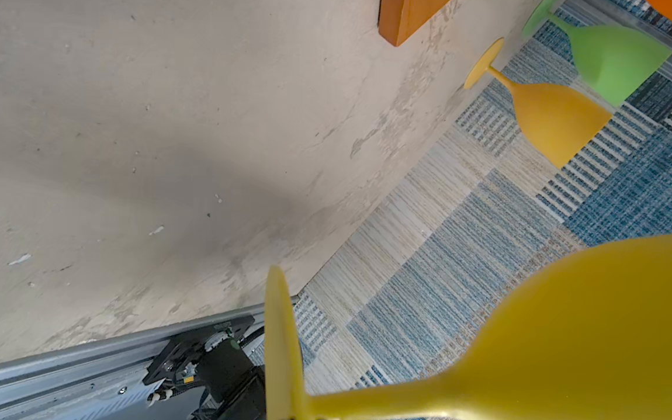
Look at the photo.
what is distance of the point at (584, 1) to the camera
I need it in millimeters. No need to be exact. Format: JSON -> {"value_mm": 729}
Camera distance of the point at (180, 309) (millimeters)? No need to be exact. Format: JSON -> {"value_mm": 368}
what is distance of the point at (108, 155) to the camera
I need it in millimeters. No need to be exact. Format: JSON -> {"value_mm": 179}
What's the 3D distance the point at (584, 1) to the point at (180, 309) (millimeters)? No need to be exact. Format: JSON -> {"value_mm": 805}
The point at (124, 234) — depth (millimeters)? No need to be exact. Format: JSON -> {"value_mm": 228}
